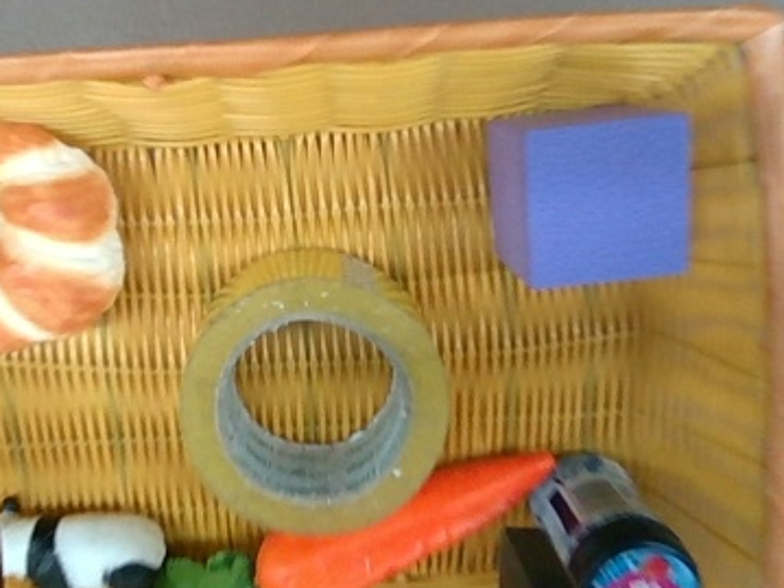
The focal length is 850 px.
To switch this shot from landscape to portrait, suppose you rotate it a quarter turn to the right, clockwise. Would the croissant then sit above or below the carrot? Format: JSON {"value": "above"}
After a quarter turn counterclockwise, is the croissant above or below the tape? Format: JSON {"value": "below"}
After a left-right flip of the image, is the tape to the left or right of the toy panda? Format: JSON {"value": "left"}
